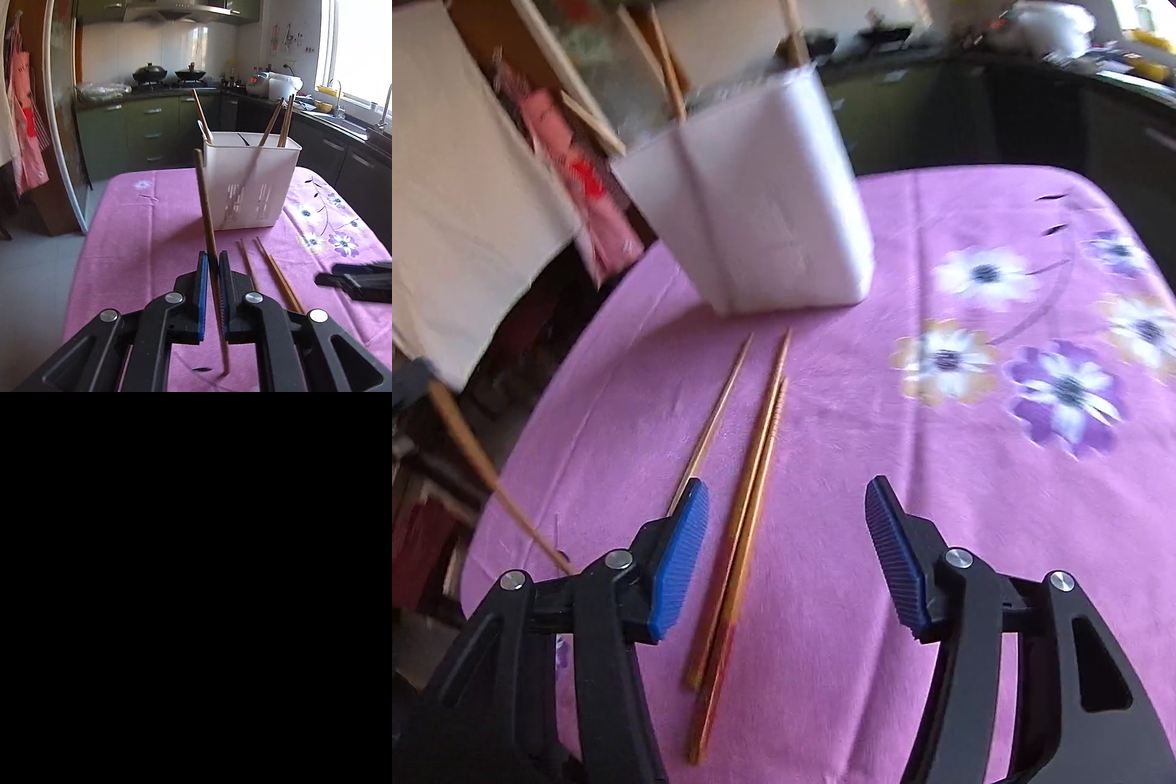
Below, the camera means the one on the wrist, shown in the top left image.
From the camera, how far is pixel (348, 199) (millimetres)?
Roughly 803 millimetres from the viewpoint.

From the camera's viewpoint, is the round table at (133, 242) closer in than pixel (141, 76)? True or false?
true

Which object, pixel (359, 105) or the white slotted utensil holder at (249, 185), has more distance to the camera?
Probably pixel (359, 105).

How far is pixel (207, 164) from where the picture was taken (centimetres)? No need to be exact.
It's 29 centimetres away.

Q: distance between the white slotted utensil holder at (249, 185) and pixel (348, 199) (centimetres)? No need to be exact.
About 82 centimetres.

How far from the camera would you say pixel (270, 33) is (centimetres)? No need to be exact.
Around 153 centimetres.

